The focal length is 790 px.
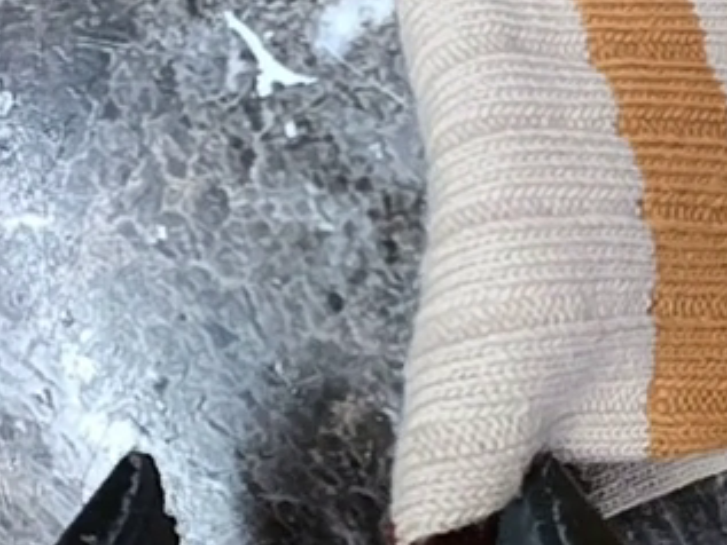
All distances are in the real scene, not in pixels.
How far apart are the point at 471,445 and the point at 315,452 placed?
0.034m

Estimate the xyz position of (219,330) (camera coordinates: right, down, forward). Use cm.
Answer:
(-2.1, 0.9, 11.2)

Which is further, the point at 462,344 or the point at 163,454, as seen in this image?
the point at 163,454

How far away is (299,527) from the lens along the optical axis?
0.359ft

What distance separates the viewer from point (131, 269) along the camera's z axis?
114 millimetres

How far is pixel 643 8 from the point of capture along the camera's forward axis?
0.092 meters

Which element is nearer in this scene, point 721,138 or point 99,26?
point 721,138

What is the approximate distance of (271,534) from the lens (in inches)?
4.32

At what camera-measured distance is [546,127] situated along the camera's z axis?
0.088 m

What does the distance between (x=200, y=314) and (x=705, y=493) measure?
0.078 m

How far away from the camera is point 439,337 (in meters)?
0.086

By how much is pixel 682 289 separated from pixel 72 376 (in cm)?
8.7

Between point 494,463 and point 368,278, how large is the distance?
1.47 inches

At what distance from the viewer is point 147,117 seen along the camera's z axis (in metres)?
0.115

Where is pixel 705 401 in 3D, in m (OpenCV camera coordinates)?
(0.040, 0.015, 0.086)

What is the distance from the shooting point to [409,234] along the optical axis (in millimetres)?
111

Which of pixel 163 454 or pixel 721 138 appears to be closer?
pixel 721 138

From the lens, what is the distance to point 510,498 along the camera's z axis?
8.4 cm

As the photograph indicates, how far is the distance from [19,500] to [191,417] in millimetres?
33

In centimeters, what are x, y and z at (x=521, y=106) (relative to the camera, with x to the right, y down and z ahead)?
(1.8, -1.9, 8.9)
